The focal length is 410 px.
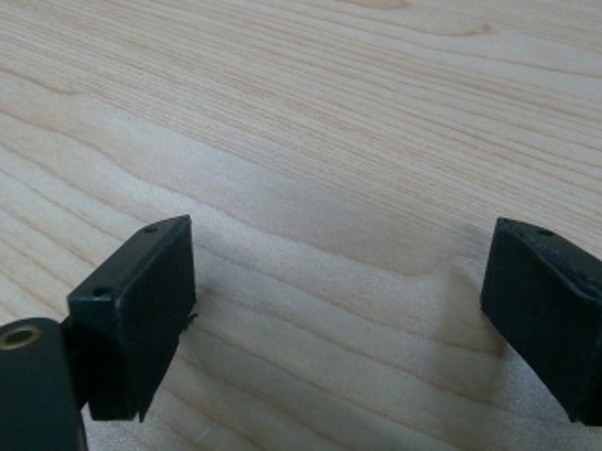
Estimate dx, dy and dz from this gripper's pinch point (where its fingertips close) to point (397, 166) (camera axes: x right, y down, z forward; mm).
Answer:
(21, -24, 12)

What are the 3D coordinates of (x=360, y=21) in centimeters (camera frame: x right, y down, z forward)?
(2.3, -7.8, 15.6)

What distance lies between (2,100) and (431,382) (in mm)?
159

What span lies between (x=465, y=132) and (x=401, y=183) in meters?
0.030

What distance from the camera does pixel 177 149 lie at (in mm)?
127

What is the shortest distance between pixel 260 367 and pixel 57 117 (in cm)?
10.6

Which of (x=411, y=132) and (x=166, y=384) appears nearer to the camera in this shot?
(x=166, y=384)

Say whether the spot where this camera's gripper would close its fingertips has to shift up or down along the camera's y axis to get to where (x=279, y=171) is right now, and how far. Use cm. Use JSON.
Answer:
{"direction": "up", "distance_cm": 2.3}

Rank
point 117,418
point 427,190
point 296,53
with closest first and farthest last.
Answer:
point 117,418, point 427,190, point 296,53

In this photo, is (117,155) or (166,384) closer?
(166,384)

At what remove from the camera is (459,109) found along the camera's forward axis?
0.135 metres

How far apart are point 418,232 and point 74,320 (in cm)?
8.6

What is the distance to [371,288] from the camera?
0.106 m

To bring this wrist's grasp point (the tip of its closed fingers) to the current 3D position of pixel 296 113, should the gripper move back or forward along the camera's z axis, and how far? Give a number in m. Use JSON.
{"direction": "forward", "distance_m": 0.022}

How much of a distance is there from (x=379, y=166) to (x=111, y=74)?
0.325 ft

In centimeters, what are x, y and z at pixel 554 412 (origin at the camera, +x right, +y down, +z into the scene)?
(5.7, 4.2, 9.2)

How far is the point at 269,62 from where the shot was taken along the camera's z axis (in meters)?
0.146

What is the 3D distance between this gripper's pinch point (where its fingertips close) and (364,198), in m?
0.019

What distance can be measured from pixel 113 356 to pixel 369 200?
79 millimetres

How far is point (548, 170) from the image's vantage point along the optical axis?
12.3 cm

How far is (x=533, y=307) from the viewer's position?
0.243ft

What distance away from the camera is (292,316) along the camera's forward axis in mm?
102

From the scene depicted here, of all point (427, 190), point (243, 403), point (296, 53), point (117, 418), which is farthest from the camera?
point (296, 53)

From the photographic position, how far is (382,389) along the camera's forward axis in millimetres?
94

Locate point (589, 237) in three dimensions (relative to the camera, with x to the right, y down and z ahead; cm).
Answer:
(8.0, 0.3, 11.2)

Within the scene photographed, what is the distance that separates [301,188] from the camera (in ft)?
0.394

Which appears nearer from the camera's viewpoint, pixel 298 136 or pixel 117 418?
pixel 117 418
